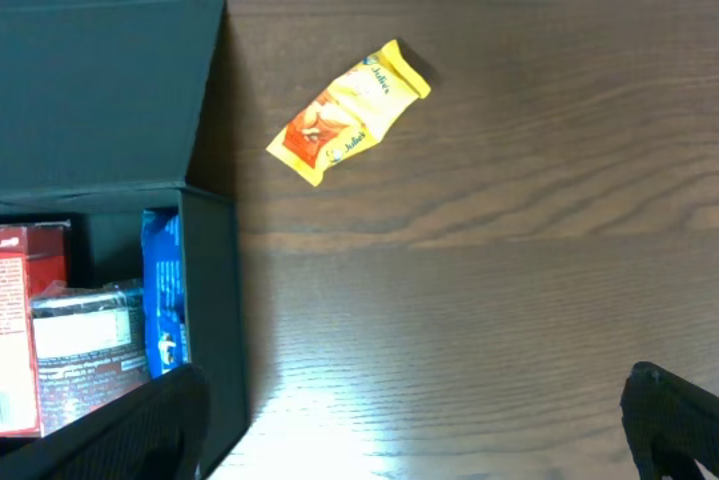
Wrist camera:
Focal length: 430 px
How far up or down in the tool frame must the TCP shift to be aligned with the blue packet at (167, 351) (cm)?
down: 12.0
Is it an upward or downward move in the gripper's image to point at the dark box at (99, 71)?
up
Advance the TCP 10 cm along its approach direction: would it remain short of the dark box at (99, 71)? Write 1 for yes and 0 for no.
1
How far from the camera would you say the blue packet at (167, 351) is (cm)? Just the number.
29.2
